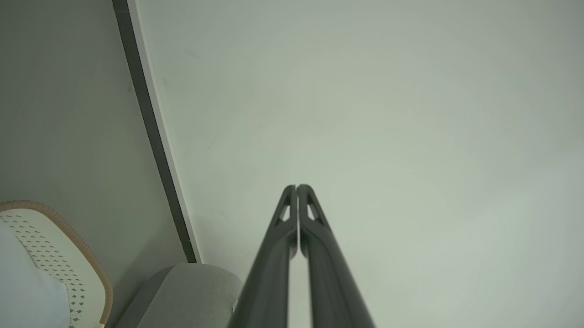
Input: Please estimate how far pixel <507, 311> lies from the wall at <411, 114>. Report lengths in inches. No need to be exact. Reply in plain English.
Output: Measured point to point, pixel <507, 311> and the wall at <411, 114> are 50 inches apart.
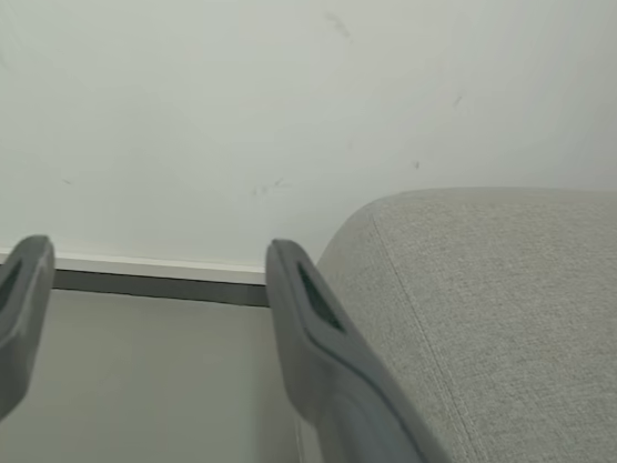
Input: Please estimate how far pixel <412, 112> lies from pixel <547, 362>. Report lengths in inches. No need to be exact. Reply in plain English.
Output: Measured point to point, pixel <412, 112> and pixel <547, 362> are 18 inches apart.
